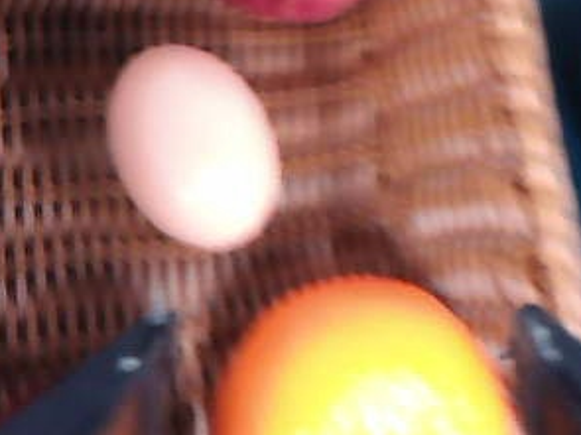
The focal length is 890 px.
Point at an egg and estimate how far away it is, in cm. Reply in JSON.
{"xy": [193, 146], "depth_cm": 23.6}
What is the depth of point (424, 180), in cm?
28.1
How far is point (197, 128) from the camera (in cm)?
23.8
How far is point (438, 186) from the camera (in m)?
0.277
